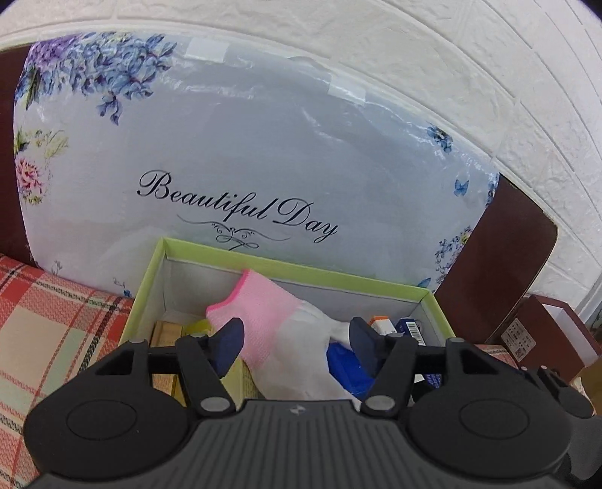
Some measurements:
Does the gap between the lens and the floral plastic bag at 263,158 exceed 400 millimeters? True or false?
false
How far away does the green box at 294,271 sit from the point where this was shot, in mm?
247 millimeters
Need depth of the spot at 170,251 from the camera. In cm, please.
22.0 centimeters
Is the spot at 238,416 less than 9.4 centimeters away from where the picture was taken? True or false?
true
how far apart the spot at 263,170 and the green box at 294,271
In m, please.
0.092 meters
